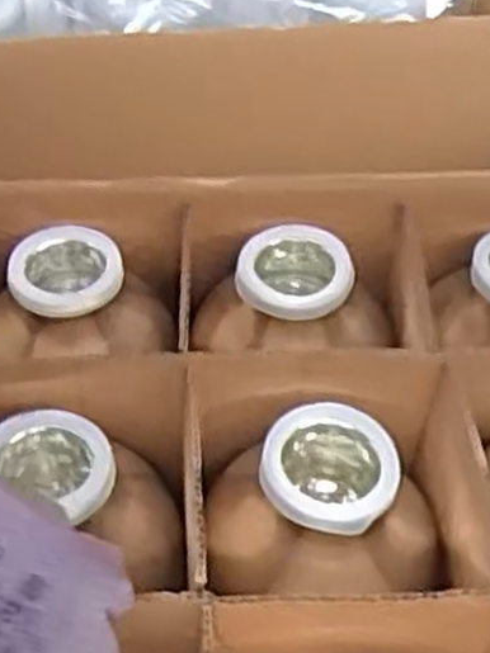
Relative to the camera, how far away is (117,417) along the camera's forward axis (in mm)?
482

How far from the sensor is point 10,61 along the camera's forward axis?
21.90 inches

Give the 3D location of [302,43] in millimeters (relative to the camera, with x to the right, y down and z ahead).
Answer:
(35, -168, 584)

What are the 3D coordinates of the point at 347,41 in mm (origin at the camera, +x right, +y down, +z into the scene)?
(62, -171, 592)

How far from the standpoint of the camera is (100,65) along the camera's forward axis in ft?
1.860

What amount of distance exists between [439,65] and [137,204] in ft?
0.699

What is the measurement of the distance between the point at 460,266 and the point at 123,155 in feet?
0.719

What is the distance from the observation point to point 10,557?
31.9 cm

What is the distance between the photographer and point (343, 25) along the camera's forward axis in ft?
1.912

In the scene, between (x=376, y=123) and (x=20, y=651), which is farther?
(x=376, y=123)

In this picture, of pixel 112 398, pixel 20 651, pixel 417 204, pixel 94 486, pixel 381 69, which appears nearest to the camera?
pixel 20 651

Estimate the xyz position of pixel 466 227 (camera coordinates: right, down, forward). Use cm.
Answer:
(12.4, -5.6, 57.1)

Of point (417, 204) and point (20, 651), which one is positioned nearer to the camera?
point (20, 651)

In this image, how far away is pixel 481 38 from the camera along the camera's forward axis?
0.591m

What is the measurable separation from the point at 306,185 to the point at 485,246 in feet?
0.321

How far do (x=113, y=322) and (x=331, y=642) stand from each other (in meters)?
0.196

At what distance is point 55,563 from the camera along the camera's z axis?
32.8 centimetres

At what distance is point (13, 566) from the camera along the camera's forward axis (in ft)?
1.045

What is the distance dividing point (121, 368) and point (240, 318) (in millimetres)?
93

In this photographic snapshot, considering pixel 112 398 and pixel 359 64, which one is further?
pixel 359 64

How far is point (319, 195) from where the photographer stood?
1.777 ft

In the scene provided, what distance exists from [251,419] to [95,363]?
0.274ft

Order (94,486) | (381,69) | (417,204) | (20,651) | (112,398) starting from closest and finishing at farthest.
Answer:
(20,651) < (94,486) < (112,398) < (417,204) < (381,69)
